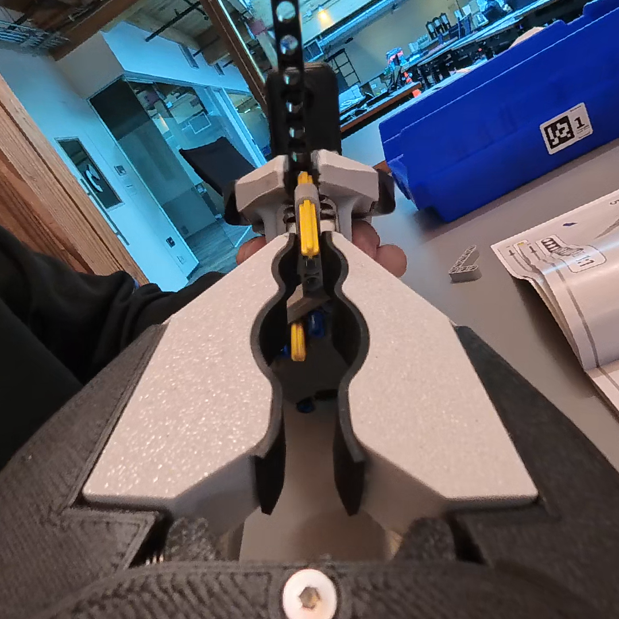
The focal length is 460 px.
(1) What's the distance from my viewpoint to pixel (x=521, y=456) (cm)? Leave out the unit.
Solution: 7.1
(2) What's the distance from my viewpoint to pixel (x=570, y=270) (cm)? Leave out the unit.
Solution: 19.7
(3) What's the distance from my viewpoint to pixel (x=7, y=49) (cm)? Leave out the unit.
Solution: 419.5
